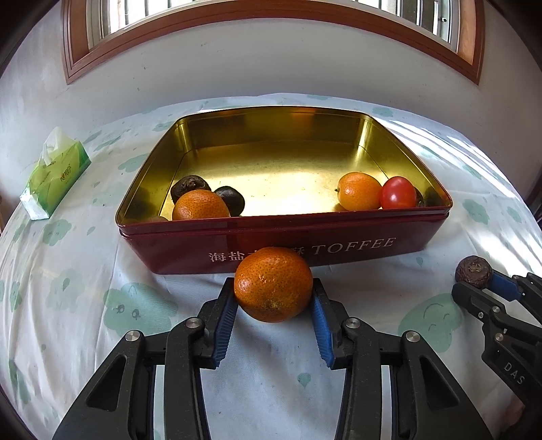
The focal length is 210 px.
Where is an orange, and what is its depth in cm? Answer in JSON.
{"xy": [273, 278], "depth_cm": 9.4}
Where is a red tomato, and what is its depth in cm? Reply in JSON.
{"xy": [398, 193], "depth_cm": 12.4}
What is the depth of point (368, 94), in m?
0.489
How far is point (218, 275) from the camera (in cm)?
13.4
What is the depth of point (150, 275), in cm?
13.1
